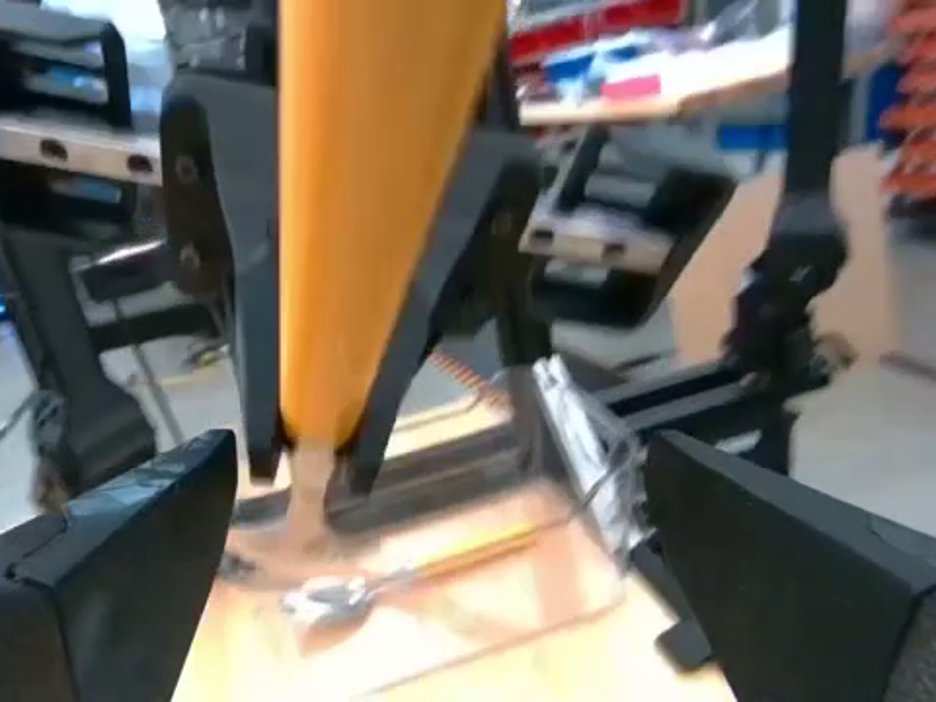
if the hand moves 5 inches straight ahead, does it still fall short of the spoon
=> Yes
Need to align with the spoon: what's my horizontal and vertical correction? Reply in plain English.
=> 2.0 inches left and 10.5 inches down in the gripper's frame.
